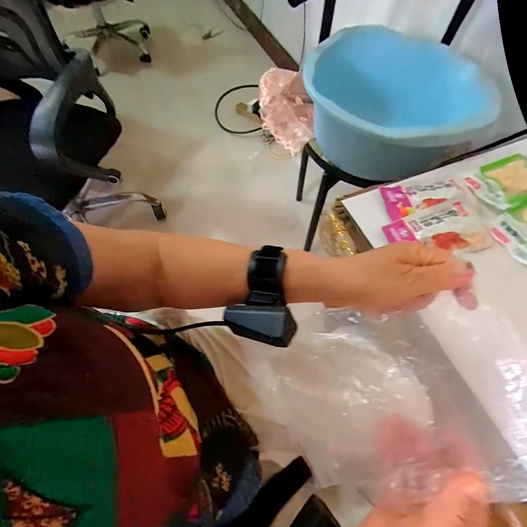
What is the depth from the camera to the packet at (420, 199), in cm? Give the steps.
Edge pixels: (384, 206), (456, 184)
Physical size parallel to the image plane ≈ 11.5 cm
Size in the image = √((456 − 384)² + (206 − 184)²) = 75 px
Focal length ≈ 260 px
Depth = focal length × physical size ÷ size in the image = 260 × 11.5 ÷ 75 = 39.9 cm
